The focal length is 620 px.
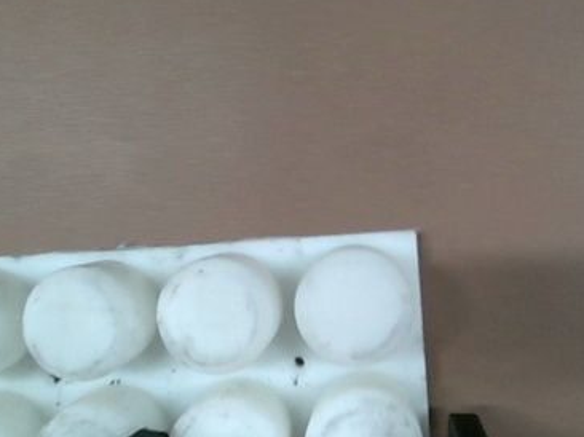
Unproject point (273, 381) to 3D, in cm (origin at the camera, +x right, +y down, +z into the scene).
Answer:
(-0.4, 4.2, 16.0)

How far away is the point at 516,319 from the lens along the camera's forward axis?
15.5 cm

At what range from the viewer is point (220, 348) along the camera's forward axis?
142 millimetres

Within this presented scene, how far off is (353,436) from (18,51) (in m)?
0.13

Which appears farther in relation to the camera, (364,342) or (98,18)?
(98,18)

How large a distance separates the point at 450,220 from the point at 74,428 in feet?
0.34

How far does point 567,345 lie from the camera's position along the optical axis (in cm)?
15.3

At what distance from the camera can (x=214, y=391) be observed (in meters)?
0.15

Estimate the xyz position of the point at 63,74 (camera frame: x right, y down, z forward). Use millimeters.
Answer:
(-61, -39, 170)

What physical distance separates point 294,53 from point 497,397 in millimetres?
104

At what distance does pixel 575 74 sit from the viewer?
0.498 feet

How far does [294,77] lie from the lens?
0.16m

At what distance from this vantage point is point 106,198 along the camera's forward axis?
0.556ft

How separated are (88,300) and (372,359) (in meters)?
0.07

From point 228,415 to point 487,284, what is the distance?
7.2 cm

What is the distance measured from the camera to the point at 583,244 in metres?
0.15

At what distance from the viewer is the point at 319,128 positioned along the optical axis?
0.16 meters

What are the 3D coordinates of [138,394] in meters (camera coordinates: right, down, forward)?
(-0.039, 0.045, 0.161)

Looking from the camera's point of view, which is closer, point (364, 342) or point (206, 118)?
point (364, 342)

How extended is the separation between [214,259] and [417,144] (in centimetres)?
5.9

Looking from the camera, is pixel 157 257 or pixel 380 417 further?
pixel 157 257
